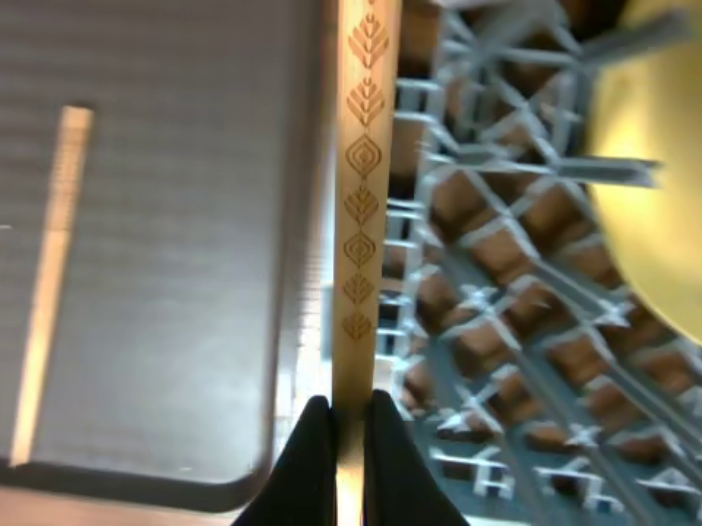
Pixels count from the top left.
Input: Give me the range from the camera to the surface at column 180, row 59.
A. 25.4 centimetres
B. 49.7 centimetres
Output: A. 25.4 centimetres
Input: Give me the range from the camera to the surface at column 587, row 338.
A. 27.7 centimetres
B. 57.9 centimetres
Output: A. 27.7 centimetres
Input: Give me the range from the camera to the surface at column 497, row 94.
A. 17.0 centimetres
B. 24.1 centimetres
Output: B. 24.1 centimetres
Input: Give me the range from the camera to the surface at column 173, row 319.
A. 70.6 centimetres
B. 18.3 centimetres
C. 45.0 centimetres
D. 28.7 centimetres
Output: D. 28.7 centimetres
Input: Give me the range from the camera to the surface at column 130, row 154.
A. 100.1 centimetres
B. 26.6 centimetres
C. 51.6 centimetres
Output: B. 26.6 centimetres
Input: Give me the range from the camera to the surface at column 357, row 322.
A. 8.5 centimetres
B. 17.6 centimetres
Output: A. 8.5 centimetres
